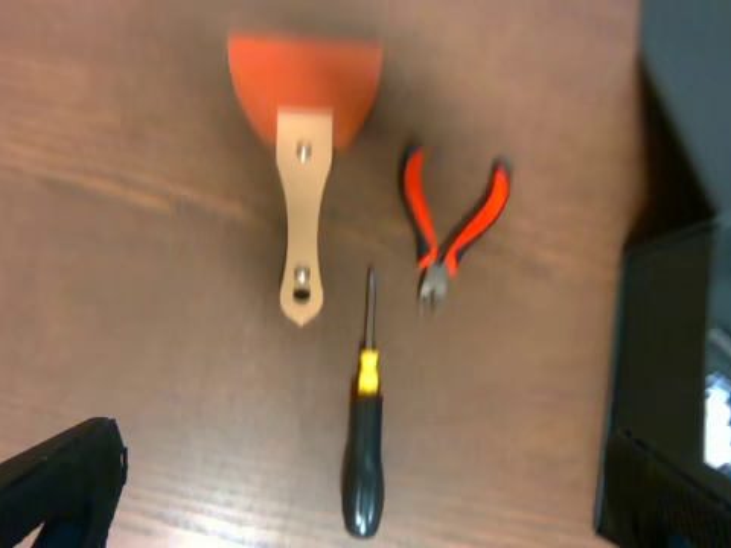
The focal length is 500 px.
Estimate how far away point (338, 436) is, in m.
0.288
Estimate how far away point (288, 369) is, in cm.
29.1
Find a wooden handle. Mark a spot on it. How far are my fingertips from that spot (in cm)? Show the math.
Where the fingertips would meet: pixel (362, 450), depth ≈ 9.5 cm
Wooden handle: pixel (305, 127), depth ≈ 30.2 cm
Ahead = object depth - fingertip depth = 30.2 - 9.5 = 20.7 cm
Right of the fingertips ≈ -3.7 cm
Down from the fingertips ≈ -12.4 cm
Straight-line distance = √(ahead² + right² + down²) = √(20.7² + (-3.7)² + (-12.4)²) = 24.4 cm
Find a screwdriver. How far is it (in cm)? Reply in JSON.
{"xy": [361, 493], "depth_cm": 26.7}
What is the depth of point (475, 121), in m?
0.337
